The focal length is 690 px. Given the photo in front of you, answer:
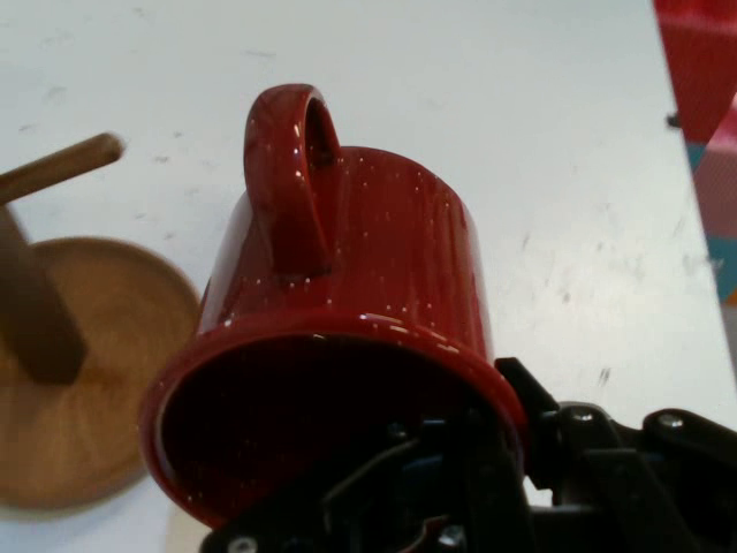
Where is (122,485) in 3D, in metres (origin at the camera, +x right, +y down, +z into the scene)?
(-0.113, 0.096, 0.322)

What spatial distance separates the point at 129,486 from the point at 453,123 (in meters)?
0.303

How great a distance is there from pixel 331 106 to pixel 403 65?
0.071 meters

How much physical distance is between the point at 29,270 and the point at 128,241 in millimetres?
125

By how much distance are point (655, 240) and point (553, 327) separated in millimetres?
96

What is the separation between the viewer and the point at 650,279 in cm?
40.7

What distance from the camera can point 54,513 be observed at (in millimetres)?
316

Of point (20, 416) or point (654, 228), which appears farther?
point (654, 228)

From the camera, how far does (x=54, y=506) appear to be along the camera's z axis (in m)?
0.313

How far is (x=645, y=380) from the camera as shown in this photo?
14.47 inches

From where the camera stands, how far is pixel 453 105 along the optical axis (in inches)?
19.20

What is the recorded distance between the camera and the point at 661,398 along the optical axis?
1.189 ft

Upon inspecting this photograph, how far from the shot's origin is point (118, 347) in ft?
1.170

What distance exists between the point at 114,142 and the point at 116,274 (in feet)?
0.603

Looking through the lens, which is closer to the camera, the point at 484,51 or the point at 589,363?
the point at 589,363

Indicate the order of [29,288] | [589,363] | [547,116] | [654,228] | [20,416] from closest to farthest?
[29,288], [20,416], [589,363], [654,228], [547,116]

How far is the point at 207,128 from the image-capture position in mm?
462

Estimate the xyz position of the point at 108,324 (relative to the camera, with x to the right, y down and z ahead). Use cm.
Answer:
(-13.5, 2.5, 36.4)

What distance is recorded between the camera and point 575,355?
375 mm

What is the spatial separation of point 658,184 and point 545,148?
7.5 centimetres

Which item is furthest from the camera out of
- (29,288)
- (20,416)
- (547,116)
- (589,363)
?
(547,116)

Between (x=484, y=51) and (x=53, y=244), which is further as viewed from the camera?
(x=484, y=51)

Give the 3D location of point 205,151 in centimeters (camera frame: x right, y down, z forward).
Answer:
(-10.5, -8.0, 45.0)
